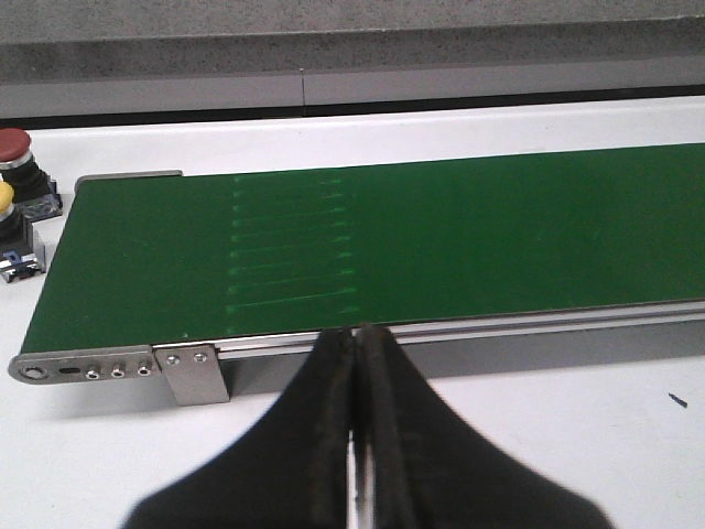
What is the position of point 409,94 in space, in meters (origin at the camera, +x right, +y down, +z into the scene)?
(0.060, -0.156, 0.581)

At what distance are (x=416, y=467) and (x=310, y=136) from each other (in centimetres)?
51.3

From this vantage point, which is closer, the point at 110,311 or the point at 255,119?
the point at 110,311

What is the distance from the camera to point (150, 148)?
0.54 metres

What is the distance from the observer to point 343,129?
1.855 feet

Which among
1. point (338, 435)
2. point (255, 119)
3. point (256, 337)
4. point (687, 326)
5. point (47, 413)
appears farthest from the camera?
point (255, 119)

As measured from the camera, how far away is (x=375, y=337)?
109mm

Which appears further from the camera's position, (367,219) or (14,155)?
(14,155)

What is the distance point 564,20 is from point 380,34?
179 mm

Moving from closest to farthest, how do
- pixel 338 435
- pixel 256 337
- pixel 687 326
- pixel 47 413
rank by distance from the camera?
pixel 338 435, pixel 256 337, pixel 47 413, pixel 687 326

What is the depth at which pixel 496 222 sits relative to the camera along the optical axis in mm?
382

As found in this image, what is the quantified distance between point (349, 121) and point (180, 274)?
0.954ft

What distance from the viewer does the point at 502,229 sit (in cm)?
37.7

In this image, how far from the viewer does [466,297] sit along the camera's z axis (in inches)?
13.28

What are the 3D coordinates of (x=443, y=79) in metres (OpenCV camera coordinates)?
(0.095, -0.168, 0.570)

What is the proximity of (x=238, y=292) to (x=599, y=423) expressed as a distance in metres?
0.25

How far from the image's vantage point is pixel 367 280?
346 millimetres

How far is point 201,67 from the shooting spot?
1.715 ft

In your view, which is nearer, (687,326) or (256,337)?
(256,337)

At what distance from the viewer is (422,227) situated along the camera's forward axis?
378 mm

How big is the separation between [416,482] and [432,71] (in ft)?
1.77

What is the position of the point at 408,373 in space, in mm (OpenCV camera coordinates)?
(10, 23, 94)

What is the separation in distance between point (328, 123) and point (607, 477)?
0.40 meters
